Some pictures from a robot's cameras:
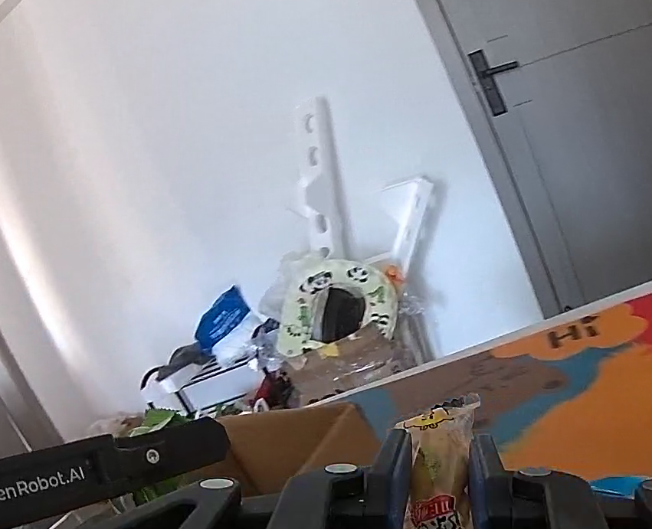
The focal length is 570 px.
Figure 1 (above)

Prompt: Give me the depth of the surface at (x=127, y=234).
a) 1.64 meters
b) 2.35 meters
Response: b

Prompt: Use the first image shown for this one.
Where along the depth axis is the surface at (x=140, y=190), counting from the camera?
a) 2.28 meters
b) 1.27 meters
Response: a

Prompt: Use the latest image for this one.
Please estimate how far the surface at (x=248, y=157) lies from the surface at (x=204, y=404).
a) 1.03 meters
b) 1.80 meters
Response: a

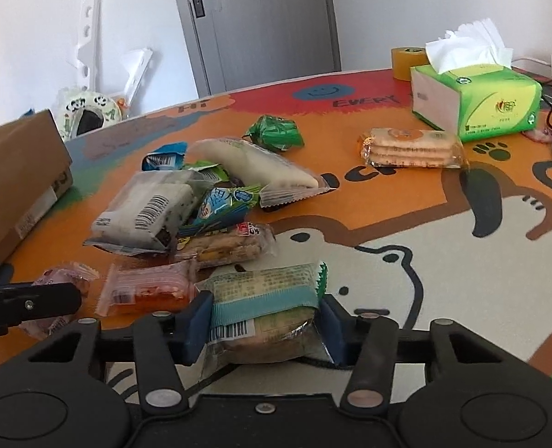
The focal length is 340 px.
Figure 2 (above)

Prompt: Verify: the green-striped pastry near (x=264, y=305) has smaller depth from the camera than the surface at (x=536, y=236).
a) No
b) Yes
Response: b

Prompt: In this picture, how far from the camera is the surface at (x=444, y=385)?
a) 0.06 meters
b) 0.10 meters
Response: a

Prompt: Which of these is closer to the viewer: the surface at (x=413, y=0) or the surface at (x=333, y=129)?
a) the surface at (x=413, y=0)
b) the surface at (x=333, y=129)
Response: b

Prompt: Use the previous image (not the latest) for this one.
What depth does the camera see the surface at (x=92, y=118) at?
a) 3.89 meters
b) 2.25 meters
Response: b

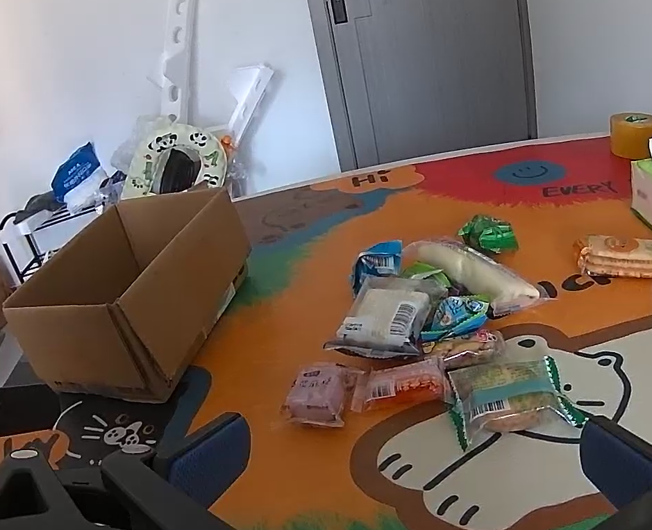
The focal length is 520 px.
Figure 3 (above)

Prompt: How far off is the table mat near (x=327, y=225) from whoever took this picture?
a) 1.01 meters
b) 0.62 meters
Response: b

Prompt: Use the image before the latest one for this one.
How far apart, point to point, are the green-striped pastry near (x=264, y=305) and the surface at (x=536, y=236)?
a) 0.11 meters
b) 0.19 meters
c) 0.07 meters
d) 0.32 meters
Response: b

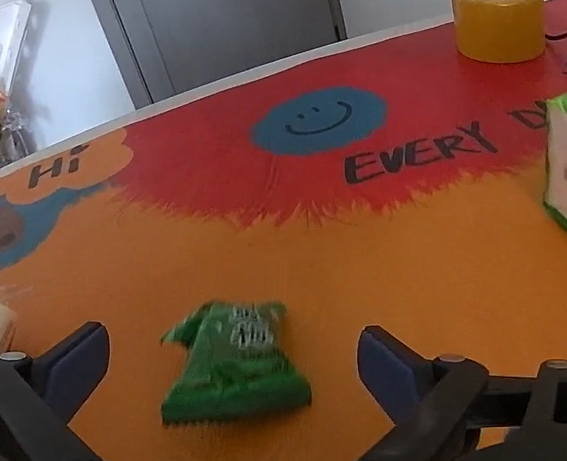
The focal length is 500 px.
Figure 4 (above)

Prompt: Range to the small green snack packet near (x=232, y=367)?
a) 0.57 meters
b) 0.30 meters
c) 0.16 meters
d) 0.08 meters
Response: c

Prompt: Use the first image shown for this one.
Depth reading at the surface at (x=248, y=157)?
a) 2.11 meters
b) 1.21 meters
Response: a

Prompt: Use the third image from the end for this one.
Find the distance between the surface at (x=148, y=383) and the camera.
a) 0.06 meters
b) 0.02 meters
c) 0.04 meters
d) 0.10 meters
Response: a

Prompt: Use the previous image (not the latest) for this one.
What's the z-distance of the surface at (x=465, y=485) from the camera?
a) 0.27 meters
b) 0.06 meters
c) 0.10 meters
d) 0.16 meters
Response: a

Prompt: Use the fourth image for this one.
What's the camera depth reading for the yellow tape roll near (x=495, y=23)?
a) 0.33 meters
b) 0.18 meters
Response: a

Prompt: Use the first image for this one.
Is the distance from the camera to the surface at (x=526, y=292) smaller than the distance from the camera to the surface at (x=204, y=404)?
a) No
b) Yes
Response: b

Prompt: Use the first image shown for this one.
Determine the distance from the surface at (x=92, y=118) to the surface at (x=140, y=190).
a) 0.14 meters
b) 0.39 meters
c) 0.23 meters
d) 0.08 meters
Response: b

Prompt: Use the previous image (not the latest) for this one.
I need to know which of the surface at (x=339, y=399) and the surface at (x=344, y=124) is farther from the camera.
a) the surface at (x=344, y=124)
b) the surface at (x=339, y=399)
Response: a

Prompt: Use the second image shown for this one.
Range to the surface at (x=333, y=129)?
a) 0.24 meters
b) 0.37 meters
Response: b

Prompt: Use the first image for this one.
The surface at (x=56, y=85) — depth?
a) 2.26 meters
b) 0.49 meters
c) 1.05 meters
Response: a

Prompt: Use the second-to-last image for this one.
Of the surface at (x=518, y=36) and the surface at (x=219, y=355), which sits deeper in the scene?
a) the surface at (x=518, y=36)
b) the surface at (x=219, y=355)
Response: a

